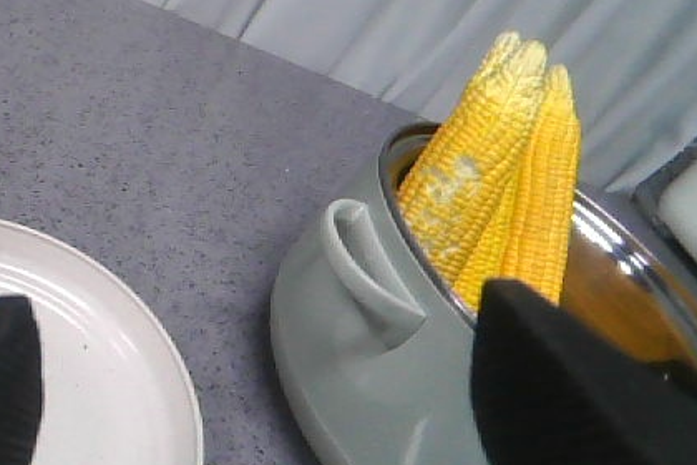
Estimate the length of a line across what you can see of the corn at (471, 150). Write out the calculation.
Actual span ≈ 4.5 cm
Edge pixels: (436, 131), (515, 175)
Span in pixels = sqrt((515 - 436)^2 + (175 - 131)^2) = 90 px
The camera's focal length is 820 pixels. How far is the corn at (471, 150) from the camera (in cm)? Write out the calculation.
Distance = focal length * actual span / span in pixels = 820 * 4.5 / 90 = 41.0 cm
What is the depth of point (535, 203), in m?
0.490
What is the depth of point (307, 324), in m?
0.424
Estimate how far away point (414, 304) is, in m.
0.372
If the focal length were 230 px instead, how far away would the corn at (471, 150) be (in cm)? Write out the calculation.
Distance = focal length * actual span / span in pixels = 230 * 4.5 / 90 = 11.5 cm
